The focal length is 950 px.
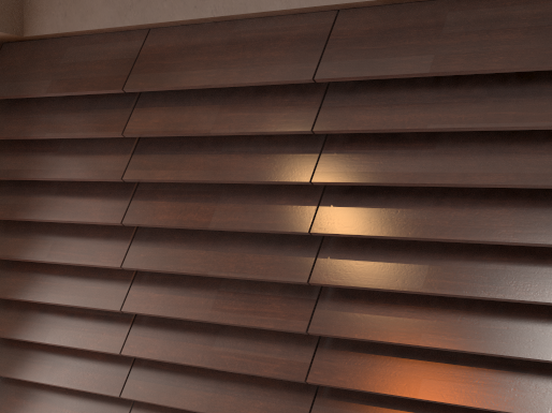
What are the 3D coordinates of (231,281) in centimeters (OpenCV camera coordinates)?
(-18, 31, 392)

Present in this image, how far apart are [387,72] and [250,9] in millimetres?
738

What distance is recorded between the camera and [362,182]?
345cm

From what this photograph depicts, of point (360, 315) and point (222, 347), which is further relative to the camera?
point (222, 347)

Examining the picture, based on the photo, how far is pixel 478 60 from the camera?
3.21m

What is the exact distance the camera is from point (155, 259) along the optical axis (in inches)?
161

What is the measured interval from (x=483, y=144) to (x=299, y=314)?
97 centimetres

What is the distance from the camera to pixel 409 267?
3.38m

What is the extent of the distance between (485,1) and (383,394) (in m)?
1.43

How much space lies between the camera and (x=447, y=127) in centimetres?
325

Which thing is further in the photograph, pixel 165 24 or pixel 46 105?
pixel 46 105

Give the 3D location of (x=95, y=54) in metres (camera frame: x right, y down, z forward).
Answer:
(-0.81, -0.68, 4.42)

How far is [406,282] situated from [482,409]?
0.52m

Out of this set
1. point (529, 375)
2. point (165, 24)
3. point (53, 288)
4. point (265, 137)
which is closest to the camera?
point (529, 375)

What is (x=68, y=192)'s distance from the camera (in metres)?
4.47

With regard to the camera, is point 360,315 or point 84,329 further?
point 84,329

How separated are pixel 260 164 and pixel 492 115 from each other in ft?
3.26

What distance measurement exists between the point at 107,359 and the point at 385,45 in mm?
1918

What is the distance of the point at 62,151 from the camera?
4.49 m

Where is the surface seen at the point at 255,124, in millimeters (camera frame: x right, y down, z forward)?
(-79, -315, 3761)

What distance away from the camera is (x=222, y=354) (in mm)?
3867

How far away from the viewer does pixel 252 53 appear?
3845mm

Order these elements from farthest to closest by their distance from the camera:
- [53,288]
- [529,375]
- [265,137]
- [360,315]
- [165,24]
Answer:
1. [53,288]
2. [165,24]
3. [265,137]
4. [360,315]
5. [529,375]
